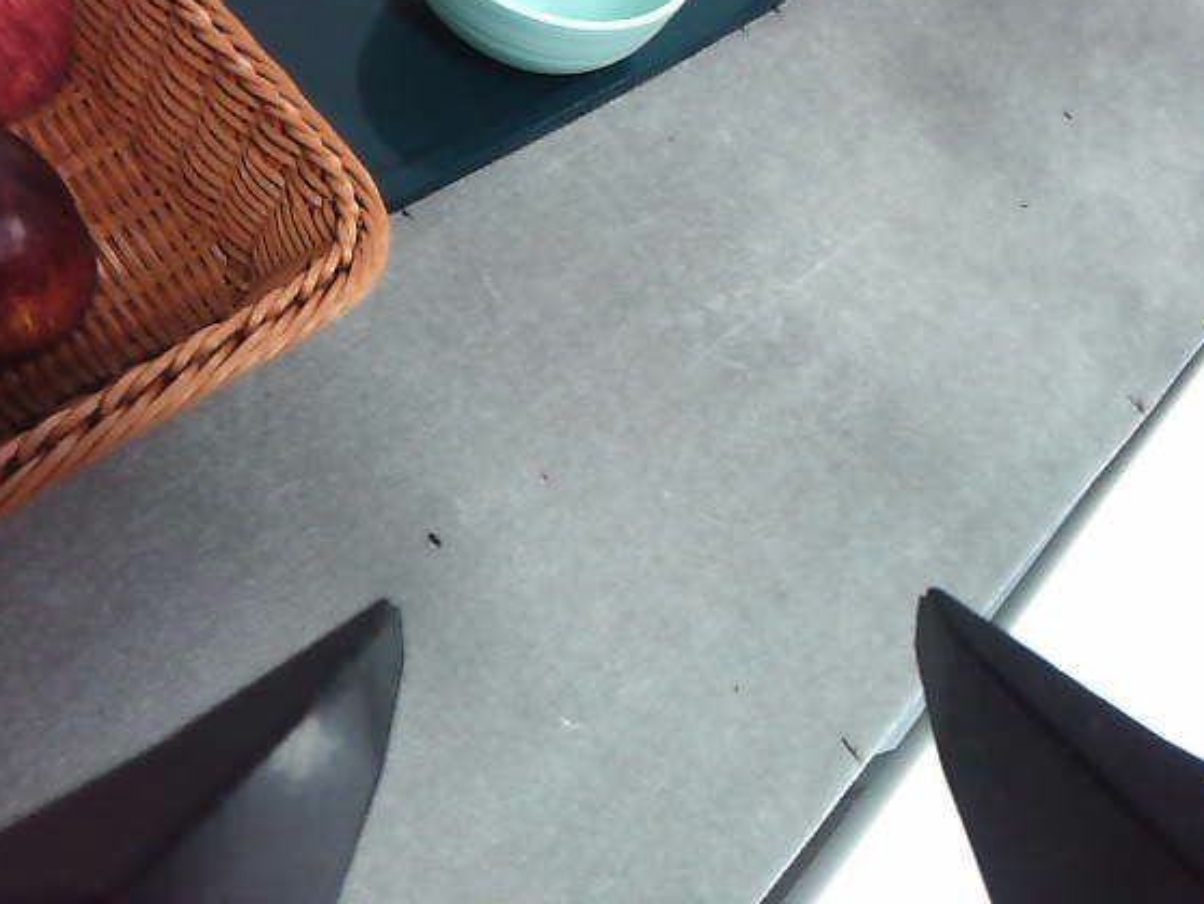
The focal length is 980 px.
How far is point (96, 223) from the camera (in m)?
0.310
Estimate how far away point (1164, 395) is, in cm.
45.9
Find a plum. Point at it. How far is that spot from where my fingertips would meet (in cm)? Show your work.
Where the fingertips would meet: pixel (671, 622), depth ≈ 12.3 cm
Plum: pixel (11, 247), depth ≈ 24.8 cm
Ahead = object depth - fingertip depth = 24.8 - 12.3 = 12.5 cm
Right of the fingertips ≈ -16.5 cm
Down from the fingertips ≈ -6.5 cm
Straight-line distance = sqrt(ahead^2 + right^2 + down^2) = sqrt(12.5^2 + (-16.5)^2 + (-6.5)^2) = 21.7 cm
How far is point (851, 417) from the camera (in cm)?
39.2
